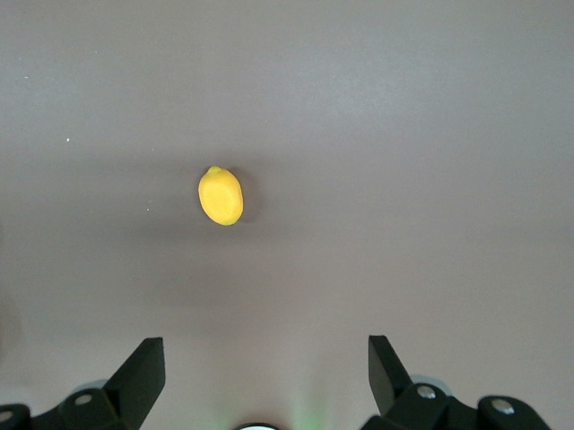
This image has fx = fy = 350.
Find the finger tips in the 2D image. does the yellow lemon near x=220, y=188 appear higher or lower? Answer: The yellow lemon near x=220, y=188 is higher in the 2D image.
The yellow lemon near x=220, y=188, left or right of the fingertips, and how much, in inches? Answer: It's 3.4 in left.
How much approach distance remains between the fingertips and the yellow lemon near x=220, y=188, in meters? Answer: Looks like 0.350 m.
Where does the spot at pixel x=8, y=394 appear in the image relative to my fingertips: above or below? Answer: In the image, the spot at pixel x=8, y=394 is below the fingertips.
